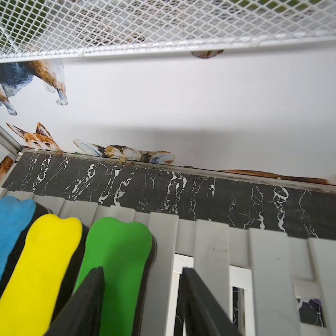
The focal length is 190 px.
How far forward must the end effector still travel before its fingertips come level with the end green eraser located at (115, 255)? About 0.9 cm
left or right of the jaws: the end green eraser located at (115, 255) Left
